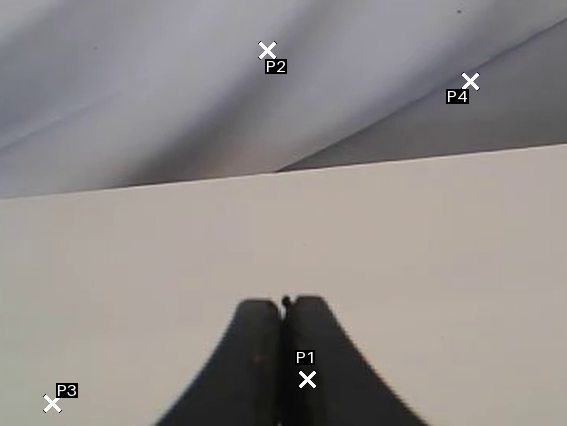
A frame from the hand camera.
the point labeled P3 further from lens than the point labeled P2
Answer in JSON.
{"answer": false}
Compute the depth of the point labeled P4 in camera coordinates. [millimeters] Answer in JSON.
{"answer_mm": 955}
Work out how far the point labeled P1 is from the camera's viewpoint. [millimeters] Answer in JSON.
{"answer_mm": 92}
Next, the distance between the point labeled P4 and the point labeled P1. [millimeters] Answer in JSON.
{"answer_mm": 911}
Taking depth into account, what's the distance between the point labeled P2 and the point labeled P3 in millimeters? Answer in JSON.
{"answer_mm": 514}
